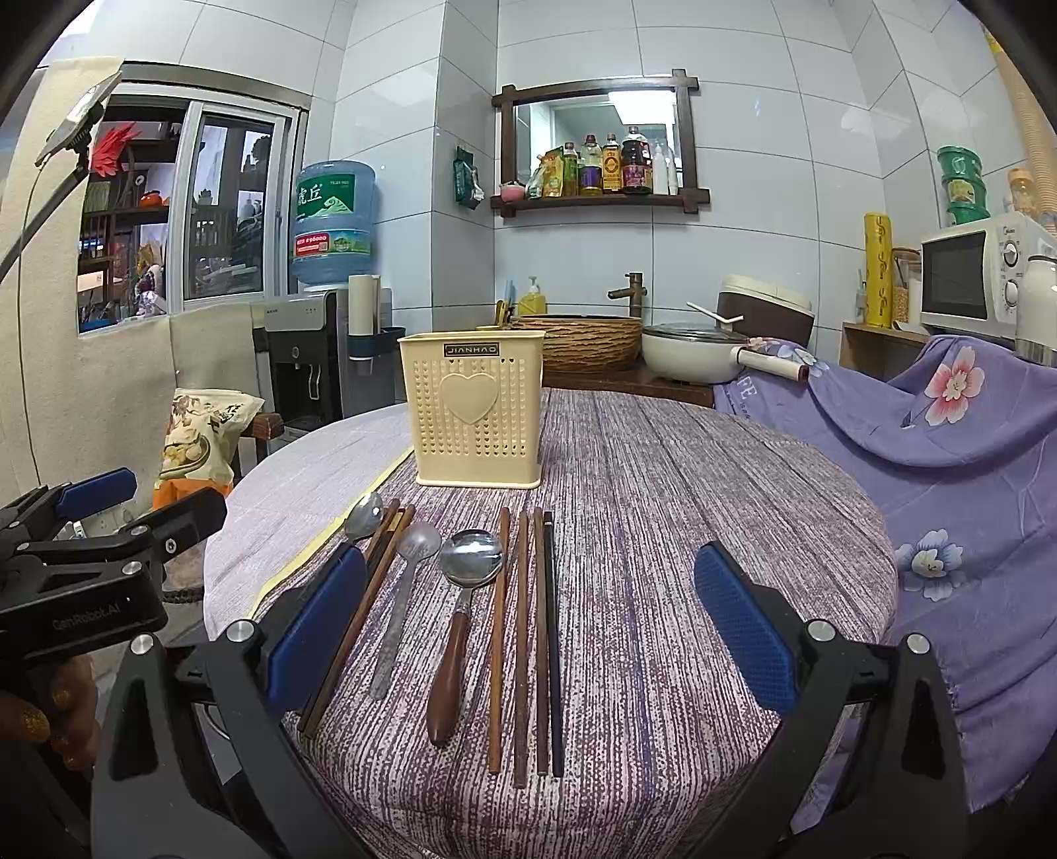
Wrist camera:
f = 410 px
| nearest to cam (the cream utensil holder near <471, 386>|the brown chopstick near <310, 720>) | the brown chopstick |
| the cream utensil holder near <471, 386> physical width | 131 millimeters |
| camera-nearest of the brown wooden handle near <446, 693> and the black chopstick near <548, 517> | the brown wooden handle |
